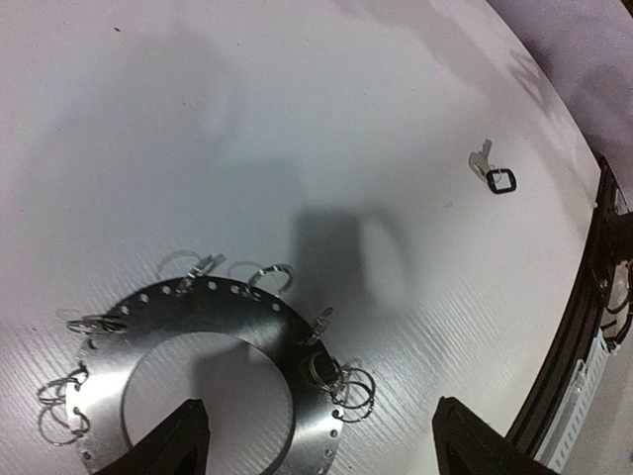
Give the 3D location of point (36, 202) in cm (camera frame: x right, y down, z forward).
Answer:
(-13.8, -1.8, 13.3)

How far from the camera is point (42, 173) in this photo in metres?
0.14

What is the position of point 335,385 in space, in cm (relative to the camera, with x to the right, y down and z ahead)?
(1.4, 7.8, 16.9)

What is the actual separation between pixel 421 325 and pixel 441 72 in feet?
0.76

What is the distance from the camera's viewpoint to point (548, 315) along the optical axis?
10.15 inches

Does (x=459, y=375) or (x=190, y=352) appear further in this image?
(x=459, y=375)

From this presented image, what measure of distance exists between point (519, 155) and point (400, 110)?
159mm

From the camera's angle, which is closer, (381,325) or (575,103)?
(381,325)

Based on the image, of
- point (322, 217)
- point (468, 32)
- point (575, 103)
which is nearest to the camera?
point (322, 217)

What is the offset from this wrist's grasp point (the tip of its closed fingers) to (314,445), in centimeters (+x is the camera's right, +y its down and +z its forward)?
(0.0, 5.5, 6.4)

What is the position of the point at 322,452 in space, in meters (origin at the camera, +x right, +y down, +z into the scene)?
(0.008, 0.114, 0.157)

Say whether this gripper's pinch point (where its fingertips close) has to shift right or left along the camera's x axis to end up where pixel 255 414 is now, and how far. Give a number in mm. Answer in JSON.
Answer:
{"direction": "left", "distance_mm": 29}

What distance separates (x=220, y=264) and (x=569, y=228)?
374 mm

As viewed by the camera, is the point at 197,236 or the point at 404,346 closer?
the point at 197,236

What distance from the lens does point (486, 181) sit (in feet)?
0.85

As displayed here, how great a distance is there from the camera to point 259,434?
0.15 m

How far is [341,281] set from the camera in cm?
18.5

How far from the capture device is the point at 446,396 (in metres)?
0.19

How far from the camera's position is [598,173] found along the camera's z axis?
1.335ft

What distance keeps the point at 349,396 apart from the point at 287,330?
2.04 inches

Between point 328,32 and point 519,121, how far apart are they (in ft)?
0.79

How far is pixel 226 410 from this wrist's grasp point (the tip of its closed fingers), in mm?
74

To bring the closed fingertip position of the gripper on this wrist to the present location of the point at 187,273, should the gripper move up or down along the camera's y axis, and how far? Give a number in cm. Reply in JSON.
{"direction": "up", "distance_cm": 3.7}

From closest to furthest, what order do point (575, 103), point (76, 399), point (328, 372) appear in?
point (76, 399)
point (328, 372)
point (575, 103)

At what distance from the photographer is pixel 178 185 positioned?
16.4cm

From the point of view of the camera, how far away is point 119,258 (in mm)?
145

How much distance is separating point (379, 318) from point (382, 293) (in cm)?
1.5
